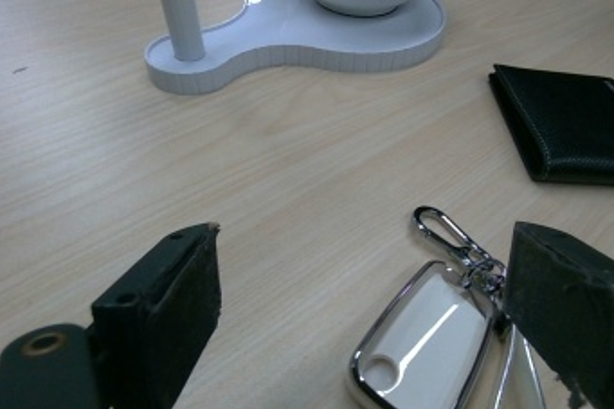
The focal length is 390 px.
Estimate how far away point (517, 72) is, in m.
0.28
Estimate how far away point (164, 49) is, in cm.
26.5
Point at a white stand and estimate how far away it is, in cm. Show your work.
Position in the image: (294, 42)
Edges: (148, 47), (436, 47)
Size in pixels = 436 - 148 = 288 px
True size ≈ 21.3 cm
Distance = focal length · true size / size in pixels = 390 · 21.3 / 288 = 28.8 cm
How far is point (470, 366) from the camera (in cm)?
14.5
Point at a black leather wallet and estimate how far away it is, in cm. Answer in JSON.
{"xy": [595, 127], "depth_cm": 24.0}
